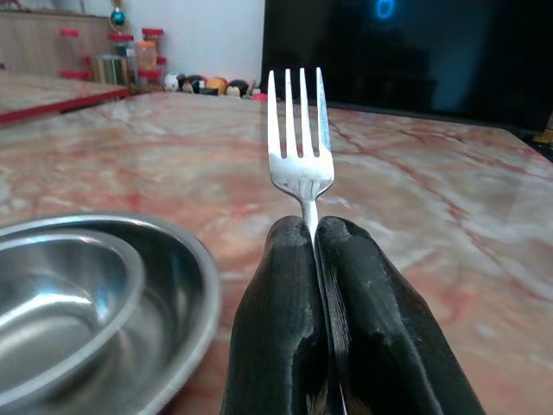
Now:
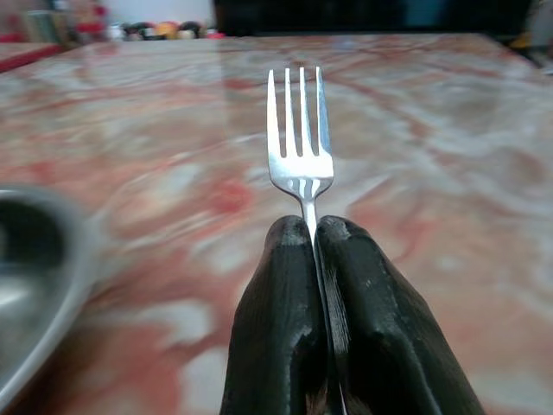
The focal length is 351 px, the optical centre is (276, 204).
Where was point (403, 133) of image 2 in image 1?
[443, 213]
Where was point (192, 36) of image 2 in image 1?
[239, 94]
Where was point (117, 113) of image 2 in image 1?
[191, 160]
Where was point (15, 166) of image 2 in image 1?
[112, 194]
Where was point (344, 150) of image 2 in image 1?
[392, 222]
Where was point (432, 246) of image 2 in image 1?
[474, 315]
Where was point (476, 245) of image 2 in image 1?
[512, 320]
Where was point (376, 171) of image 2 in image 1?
[422, 244]
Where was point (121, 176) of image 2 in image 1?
[204, 217]
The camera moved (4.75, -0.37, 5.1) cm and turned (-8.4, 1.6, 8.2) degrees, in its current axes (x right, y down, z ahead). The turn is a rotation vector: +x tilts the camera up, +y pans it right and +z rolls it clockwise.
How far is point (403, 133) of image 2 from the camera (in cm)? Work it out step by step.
Match in image 1: (443, 213)
Lens distortion: small
Corrected for the turn = (443, 213) rotated by (8.4, -1.6, -8.2) degrees = (429, 138)
Parallax in x = 429 − 403 = 26 px
Pixels from centre = 429 − 276 = 153 px
Depth = (focal length × move right − pixels from centre × move ahead) / parallax = (351 × 4.75 − 153 × 5.1) / 26 = (1667.25 − 780.3) / 26 = 886.95 / 26 = 34.1 cm
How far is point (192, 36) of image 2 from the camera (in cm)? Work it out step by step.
Match in image 1: (239, 94)
Lens distortion: small
Corrected for the turn = (239, 94) rotated by (8.4, -1.6, -8.2) degrees = (206, 42)
Parallax in x = 206 − 192 = 14 px
Pixels from centre = 206 − 276 = -70 px
Depth = (focal length × move right − pixels from centre × move ahead) / parallax = (351 × 4.75 − (-70) × 5.1) / 14 = (1667.25 − (-357)) / 14 = 2024.25 / 14 = 144.6 cm
